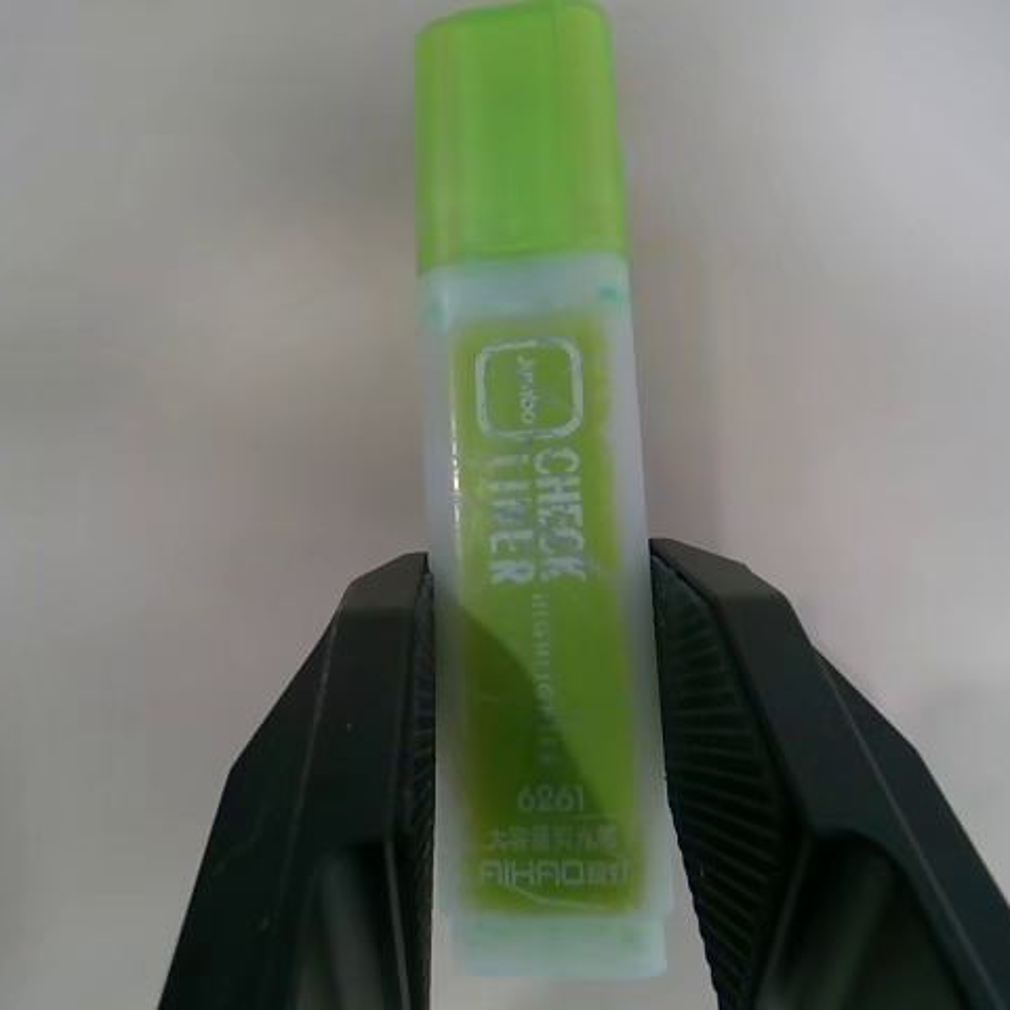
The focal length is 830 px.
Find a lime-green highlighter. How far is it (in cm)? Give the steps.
Location: (554, 815)
Opposite edges: (428, 496), (643, 486)
Span in the image = sqrt((643 - 428)^2 + (496 - 486)^2) = 215 px
Actual span ≈ 2.2 cm
Depth = focal length * actual span / span in the image = 830 * 2.2 / 215 = 8.5 cm
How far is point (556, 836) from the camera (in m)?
0.082
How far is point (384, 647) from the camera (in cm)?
6.9
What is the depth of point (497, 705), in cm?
8.3
